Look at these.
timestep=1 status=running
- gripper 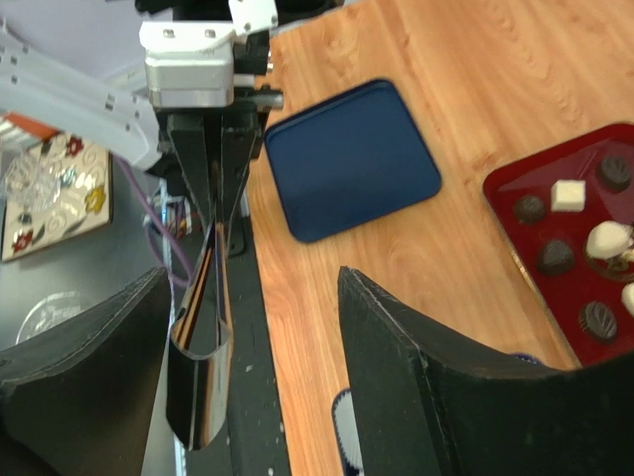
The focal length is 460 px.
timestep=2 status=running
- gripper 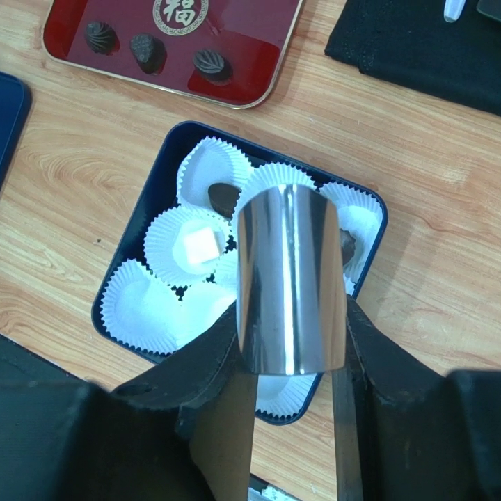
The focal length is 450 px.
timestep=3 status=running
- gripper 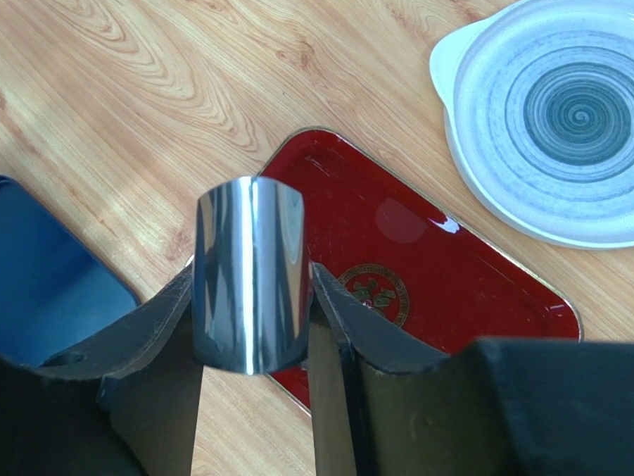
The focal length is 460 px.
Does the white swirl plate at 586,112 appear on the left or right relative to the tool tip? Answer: Right!
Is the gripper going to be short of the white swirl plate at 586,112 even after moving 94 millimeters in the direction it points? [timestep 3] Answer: yes
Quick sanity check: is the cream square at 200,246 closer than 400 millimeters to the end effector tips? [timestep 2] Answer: yes
